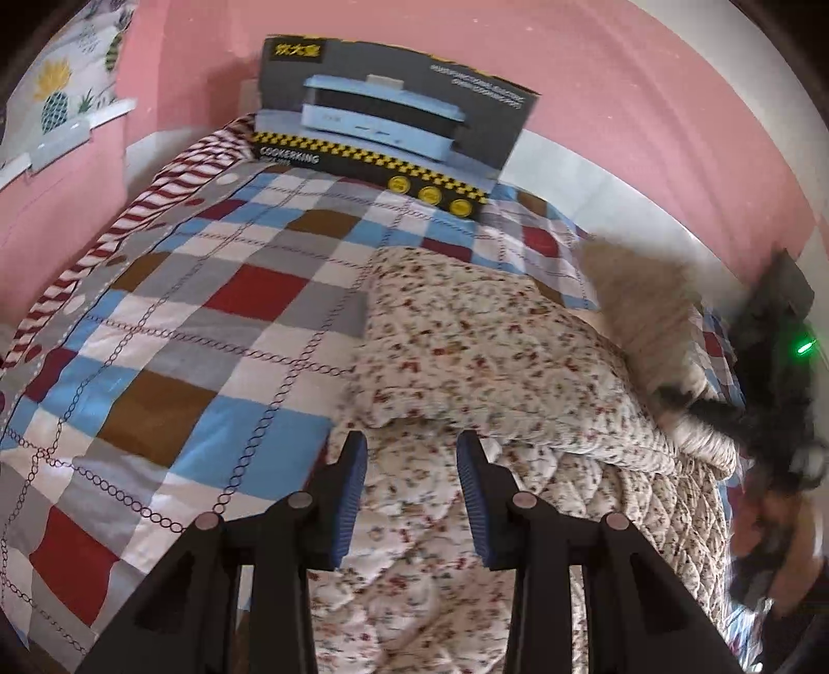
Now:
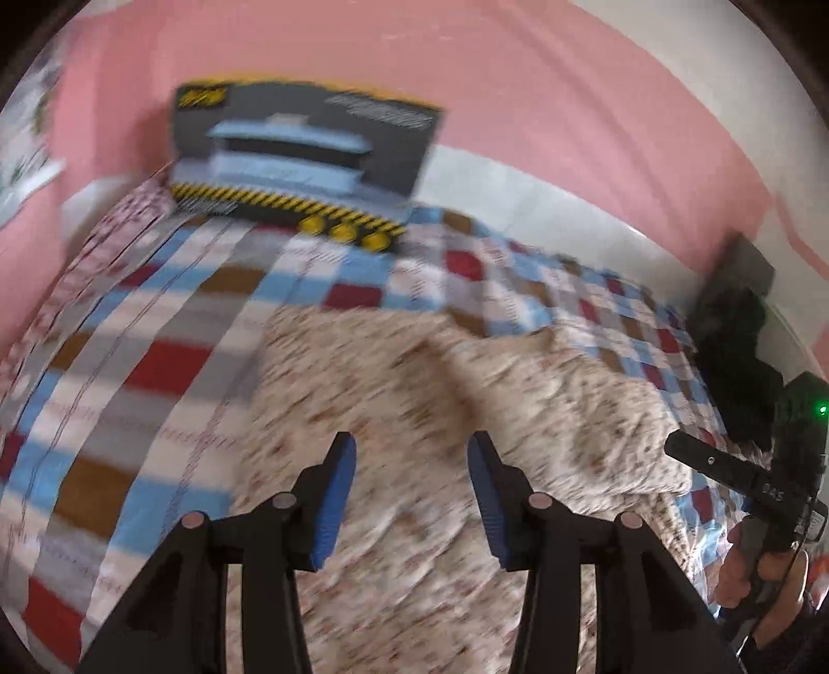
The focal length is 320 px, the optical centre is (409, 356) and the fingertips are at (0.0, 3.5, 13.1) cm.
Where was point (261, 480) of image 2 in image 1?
[385, 395]
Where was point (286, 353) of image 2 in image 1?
[401, 285]
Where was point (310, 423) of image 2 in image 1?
[432, 355]
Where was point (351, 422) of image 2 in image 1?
[470, 359]
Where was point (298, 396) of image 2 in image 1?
[420, 328]
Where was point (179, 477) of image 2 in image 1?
[268, 398]
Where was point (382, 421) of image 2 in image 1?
[495, 363]
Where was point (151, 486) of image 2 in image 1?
[232, 407]
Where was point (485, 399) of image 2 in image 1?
[576, 357]
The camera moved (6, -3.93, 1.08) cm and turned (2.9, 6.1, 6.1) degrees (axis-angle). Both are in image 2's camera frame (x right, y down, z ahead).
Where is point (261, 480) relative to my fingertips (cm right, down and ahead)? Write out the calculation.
Same point in image 1: (385, 395)
Lens distortion: too large to triangulate
Depth by eye ≈ 17.4 cm
Right of the camera ≈ -9.3 cm
Down from the camera ≈ 7.8 cm
From the fingertips = (right, down, depth) - fingertips = (-9.3, 7.8, 17.4) - (0.0, 3.5, 13.1) = (-9.3, 4.3, 4.3) cm
Between the fingers? no
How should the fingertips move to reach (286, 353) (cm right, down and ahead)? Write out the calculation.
Same point in image 1: (401, 285)
Lens distortion: too large to triangulate
Depth by eye ≈ 24.4 cm
Right of the camera ≈ -9.9 cm
Down from the camera ≈ -0.2 cm
From the fingertips = (right, down, depth) - fingertips = (-9.9, -0.2, 24.4) - (0.0, 3.5, 13.1) = (-9.9, -3.7, 11.3) cm
Between the fingers? no
